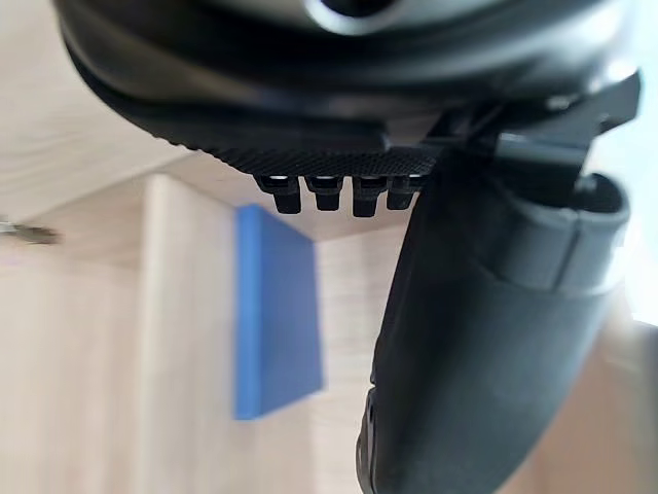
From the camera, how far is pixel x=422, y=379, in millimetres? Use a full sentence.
The camera is separated from pixel x=422, y=379 by 58 millimetres.

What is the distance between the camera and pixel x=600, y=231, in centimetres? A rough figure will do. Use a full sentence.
The distance between the lens and pixel x=600, y=231 is 4 centimetres.

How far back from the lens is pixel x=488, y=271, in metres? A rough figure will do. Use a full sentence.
In this image, the depth of pixel x=488, y=271 is roughly 0.05 metres.

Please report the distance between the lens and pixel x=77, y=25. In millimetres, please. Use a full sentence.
The camera sees pixel x=77, y=25 at a depth of 40 millimetres.

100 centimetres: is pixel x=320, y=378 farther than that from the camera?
nope

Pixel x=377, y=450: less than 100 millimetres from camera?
yep

